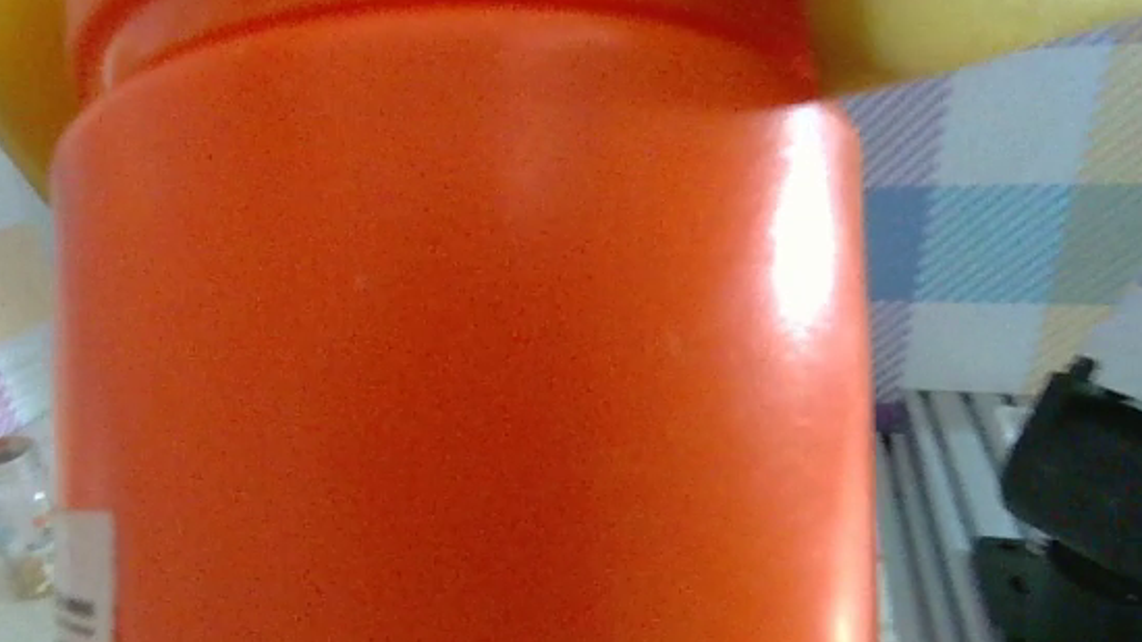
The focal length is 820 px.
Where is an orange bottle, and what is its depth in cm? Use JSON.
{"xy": [464, 424], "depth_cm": 4.4}
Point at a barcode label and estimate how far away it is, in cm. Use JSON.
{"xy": [86, 535], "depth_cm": 5.0}
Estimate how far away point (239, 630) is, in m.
0.045
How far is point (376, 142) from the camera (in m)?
0.042
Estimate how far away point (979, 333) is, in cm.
62.8
